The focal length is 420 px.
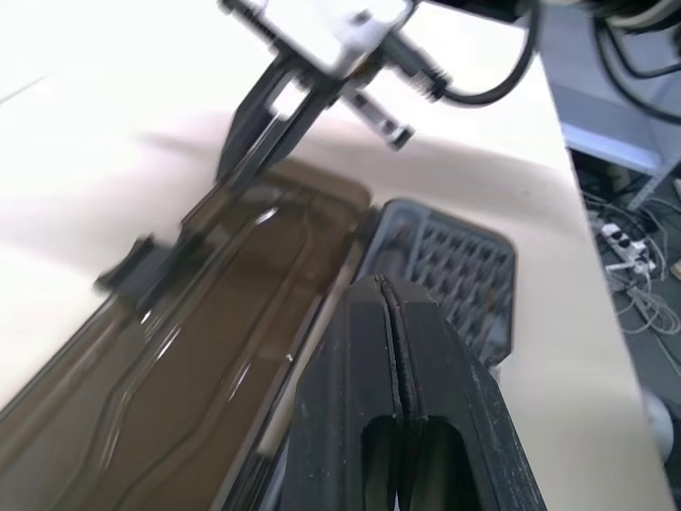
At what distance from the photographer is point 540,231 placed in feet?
0.932

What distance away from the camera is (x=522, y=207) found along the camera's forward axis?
0.977 ft

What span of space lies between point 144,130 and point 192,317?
0.149 metres

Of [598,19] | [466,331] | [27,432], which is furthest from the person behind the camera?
[598,19]

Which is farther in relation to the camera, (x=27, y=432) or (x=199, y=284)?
(x=199, y=284)

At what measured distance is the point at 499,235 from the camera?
0.244 meters

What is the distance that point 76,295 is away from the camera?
186 mm

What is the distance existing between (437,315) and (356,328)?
0.048 feet

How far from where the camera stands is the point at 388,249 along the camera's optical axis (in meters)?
0.220

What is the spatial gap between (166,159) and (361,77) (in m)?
0.139

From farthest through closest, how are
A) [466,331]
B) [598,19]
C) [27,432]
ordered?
[598,19] → [466,331] → [27,432]

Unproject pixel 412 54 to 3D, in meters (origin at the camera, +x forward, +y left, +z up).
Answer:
(0.163, -0.028, 0.080)

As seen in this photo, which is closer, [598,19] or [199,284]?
[199,284]

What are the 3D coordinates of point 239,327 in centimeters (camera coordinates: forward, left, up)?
(18.8, 4.5, -3.1)

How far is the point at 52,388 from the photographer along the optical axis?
0.154 metres

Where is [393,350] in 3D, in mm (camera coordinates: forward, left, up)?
(67, -8, -15)

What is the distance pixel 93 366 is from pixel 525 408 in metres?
0.187

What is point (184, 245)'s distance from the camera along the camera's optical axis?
0.209 metres

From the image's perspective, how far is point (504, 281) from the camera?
0.720 feet

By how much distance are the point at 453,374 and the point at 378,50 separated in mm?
137

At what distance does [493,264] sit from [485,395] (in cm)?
17.8

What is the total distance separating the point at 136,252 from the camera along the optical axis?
0.199 m
